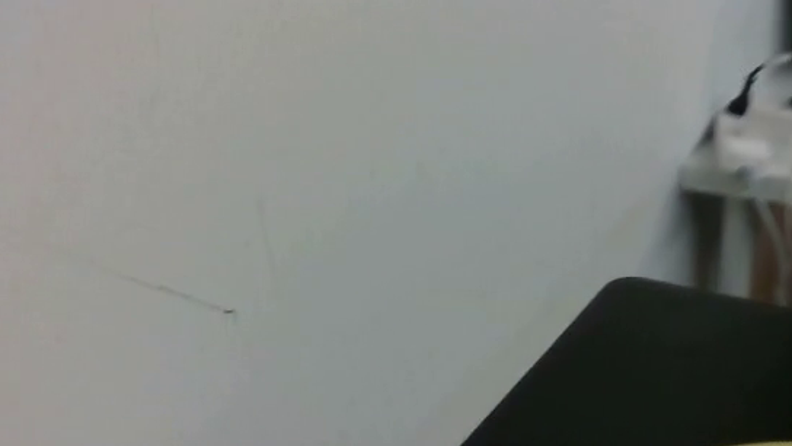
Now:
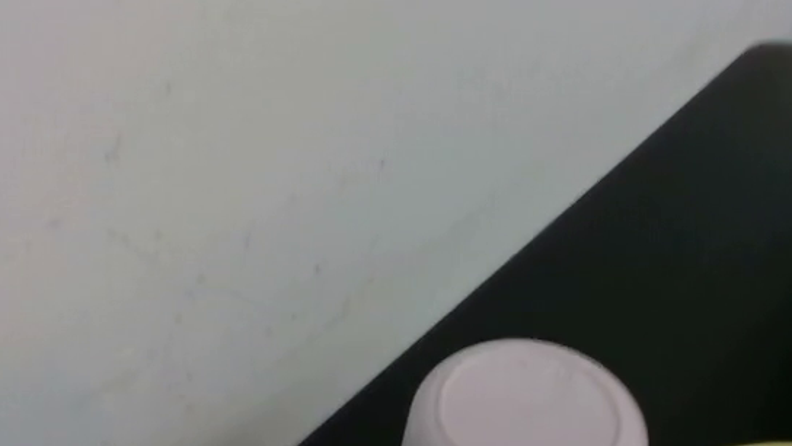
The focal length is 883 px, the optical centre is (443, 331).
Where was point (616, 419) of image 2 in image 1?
out of view
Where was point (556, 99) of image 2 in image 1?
[450, 353]
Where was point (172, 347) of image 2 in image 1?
out of view
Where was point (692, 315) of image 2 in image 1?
out of view
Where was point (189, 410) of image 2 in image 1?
out of view
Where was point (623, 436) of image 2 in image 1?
out of view
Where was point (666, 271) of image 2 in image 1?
[552, 444]
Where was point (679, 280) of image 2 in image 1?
out of view
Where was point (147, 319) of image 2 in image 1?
out of view
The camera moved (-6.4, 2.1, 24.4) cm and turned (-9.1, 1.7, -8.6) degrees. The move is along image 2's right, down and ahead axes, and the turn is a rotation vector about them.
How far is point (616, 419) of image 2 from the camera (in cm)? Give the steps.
Same point in image 1: out of view, so can't triangulate
Depth by eye ≈ 23.2 cm
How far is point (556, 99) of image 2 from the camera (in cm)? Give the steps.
Same point in image 1: (450, 353)
Lens distortion: small
Corrected for the turn = (450, 353) rotated by (9.1, -1.7, 8.6) degrees = (431, 211)
Disparity in x = 431 - 556 = -125 px
Pixels from centre = 431 - 443 = -12 px
Depth = (focal length × move right - pixels from centre × move ahead) / disparity = (883 × (-6.4) - (-12) × 24.4) / (-125) = (-5651.2 - (-292.8)) / (-125) = -5358.4 / (-125) = 42.9 cm
